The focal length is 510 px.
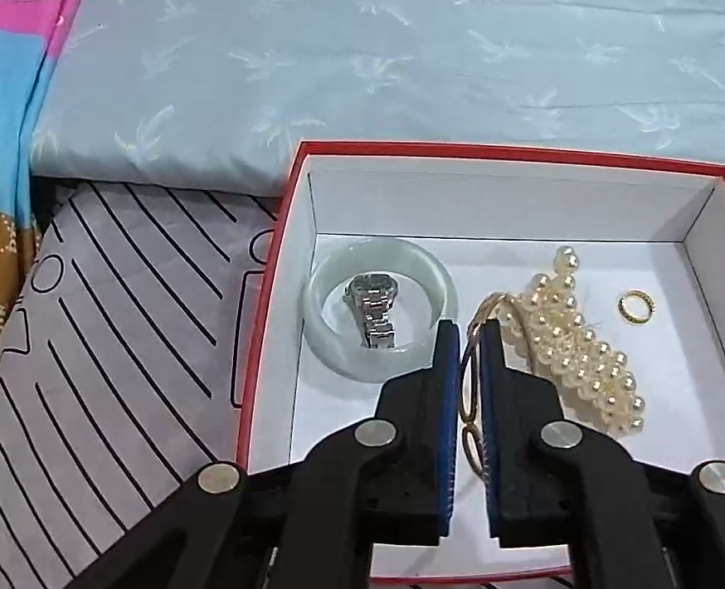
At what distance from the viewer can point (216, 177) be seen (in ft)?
0.887

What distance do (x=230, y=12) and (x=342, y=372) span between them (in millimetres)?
292

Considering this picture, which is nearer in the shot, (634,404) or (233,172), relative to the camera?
(634,404)

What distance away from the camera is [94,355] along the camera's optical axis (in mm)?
237

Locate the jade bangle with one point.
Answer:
(323, 318)

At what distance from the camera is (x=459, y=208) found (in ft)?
0.838

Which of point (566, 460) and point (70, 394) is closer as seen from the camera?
point (566, 460)

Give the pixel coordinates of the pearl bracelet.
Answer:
[584, 352]

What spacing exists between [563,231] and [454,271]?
0.066 metres

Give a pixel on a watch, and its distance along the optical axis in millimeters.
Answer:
[374,306], 230 millimeters

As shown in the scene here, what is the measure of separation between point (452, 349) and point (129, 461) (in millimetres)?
173

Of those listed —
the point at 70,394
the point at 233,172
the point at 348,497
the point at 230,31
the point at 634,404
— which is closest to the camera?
the point at 348,497

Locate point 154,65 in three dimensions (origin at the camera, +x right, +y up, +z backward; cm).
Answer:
(-15.2, 14.8, -30.9)

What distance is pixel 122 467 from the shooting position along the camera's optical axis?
0.677ft

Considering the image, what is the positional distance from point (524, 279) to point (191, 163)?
19.3 cm

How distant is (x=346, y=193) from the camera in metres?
0.253

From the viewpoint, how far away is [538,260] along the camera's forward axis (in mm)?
265

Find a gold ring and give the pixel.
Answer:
(635, 306)

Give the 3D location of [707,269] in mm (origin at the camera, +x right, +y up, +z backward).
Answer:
(193, 8, -242)

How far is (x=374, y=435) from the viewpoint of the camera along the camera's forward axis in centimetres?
8.6

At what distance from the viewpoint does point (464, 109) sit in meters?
0.286
